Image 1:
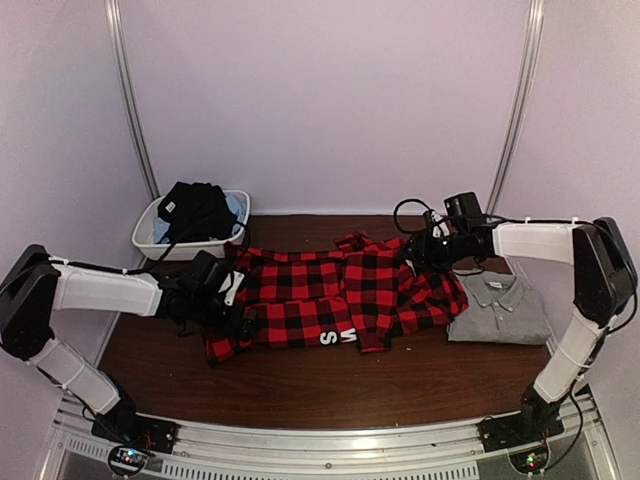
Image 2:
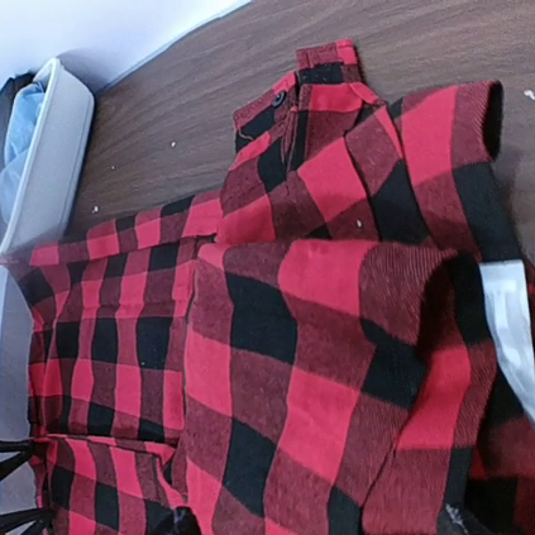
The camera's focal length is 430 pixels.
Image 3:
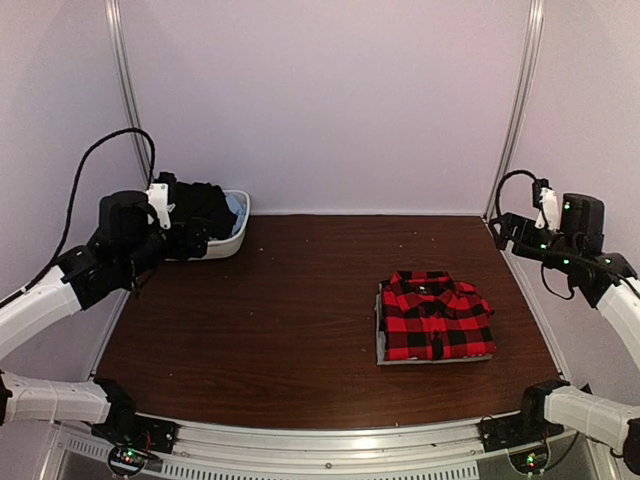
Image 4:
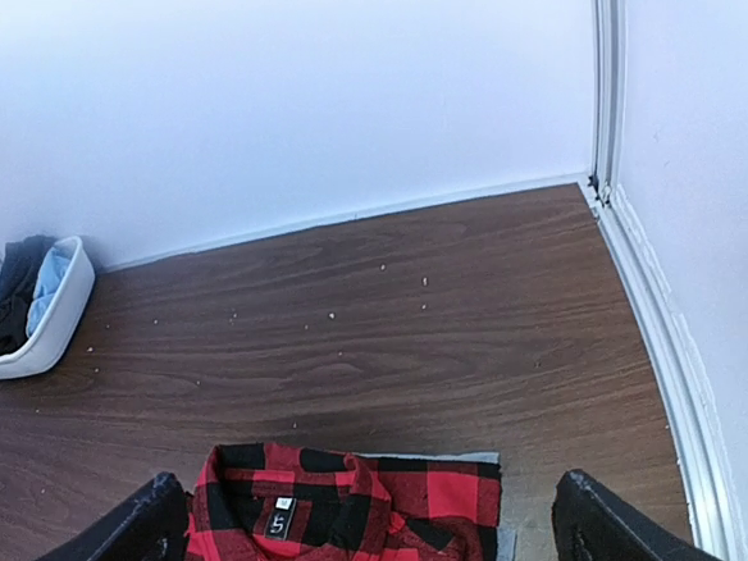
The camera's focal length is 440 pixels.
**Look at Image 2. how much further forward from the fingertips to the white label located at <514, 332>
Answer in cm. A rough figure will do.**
about 5 centimetres

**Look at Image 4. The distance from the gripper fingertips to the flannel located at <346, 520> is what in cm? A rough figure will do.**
about 19 centimetres

